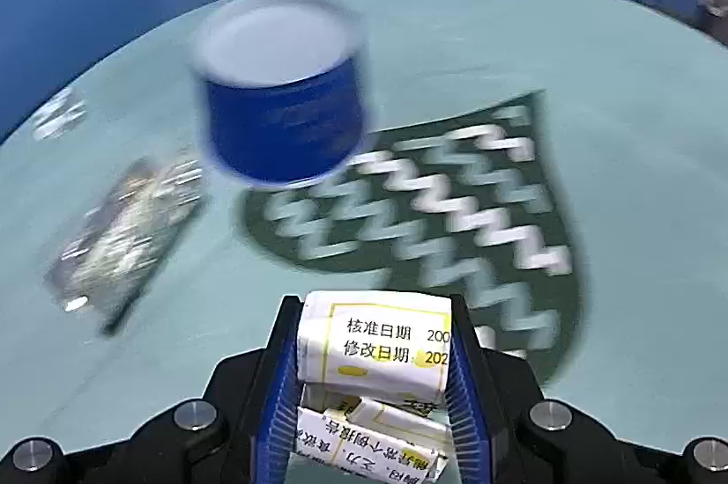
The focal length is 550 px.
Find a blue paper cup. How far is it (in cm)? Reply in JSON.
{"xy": [283, 93], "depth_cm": 20.2}
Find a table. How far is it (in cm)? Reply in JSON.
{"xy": [684, 150], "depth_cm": 25.2}
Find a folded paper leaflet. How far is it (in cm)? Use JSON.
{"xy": [375, 348], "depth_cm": 9.8}
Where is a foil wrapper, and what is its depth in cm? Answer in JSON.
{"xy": [129, 230], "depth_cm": 18.4}
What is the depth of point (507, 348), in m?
0.188
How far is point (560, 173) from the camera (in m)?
0.240
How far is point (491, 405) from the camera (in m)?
0.079
